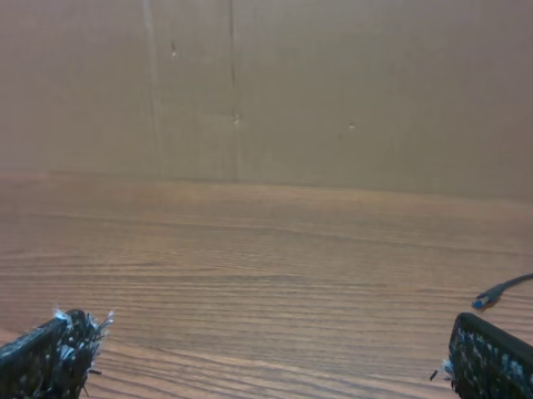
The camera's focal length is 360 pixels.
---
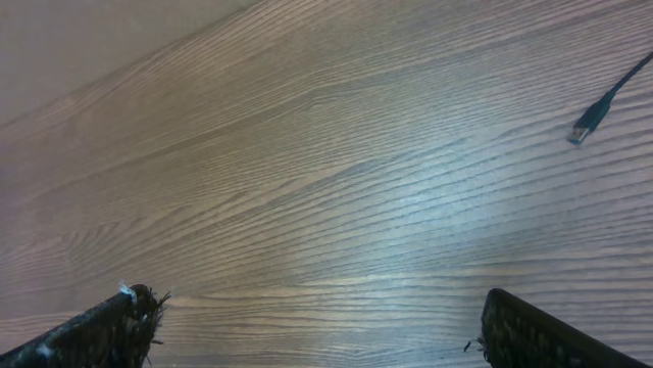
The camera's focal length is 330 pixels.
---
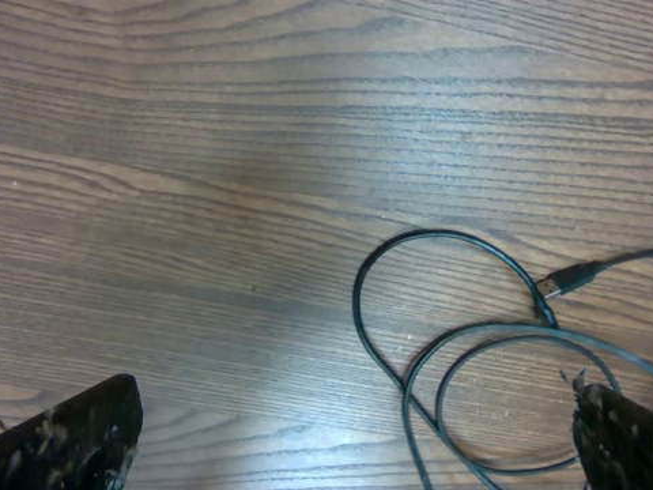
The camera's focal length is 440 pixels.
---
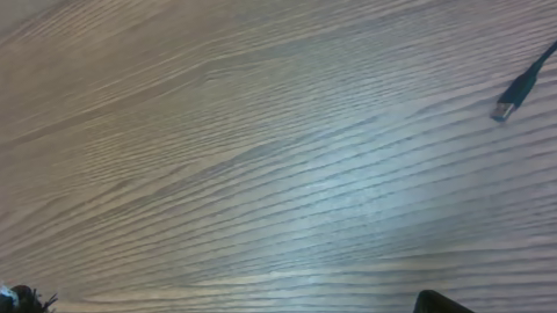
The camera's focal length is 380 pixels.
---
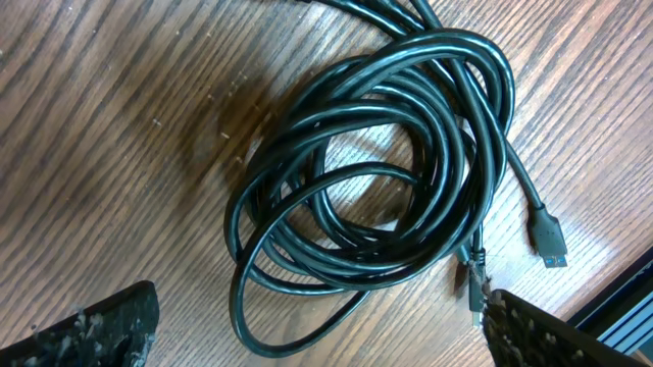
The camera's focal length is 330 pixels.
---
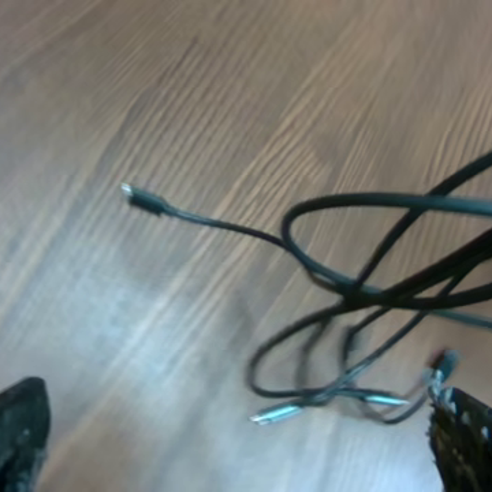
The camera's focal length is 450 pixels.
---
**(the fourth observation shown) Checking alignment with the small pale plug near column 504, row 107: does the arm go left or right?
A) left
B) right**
B

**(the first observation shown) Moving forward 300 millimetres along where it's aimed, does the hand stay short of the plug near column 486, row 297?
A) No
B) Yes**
A

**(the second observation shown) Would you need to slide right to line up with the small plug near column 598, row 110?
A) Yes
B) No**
A

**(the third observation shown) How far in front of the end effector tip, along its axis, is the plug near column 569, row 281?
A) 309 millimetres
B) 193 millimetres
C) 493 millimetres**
B

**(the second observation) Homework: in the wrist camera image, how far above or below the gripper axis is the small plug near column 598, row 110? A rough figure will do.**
up by 9 millimetres

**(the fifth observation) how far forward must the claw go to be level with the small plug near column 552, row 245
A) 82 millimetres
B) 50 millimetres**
A

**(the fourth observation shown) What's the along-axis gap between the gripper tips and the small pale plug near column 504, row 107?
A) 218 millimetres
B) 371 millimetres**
A

